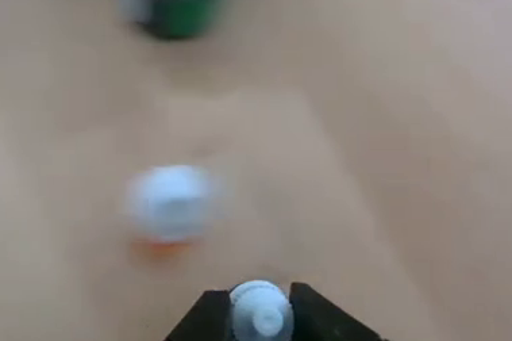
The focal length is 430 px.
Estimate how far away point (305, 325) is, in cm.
8.2
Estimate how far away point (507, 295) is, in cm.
16.1
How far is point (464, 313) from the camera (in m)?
0.156
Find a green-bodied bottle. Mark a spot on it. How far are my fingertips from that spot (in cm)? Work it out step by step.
Where the fingertips would meet: pixel (260, 300), depth ≈ 10.9 cm
Green-bodied bottle: pixel (173, 7), depth ≈ 14.4 cm
Ahead = object depth - fingertip depth = 14.4 - 10.9 = 3.5 cm
Right of the fingertips ≈ -2.6 cm
Down from the fingertips ≈ -9.2 cm
Distance = √(ahead² + right² + down²) = √(3.5² + (-2.6)² + (-9.2)²) = 10.2 cm
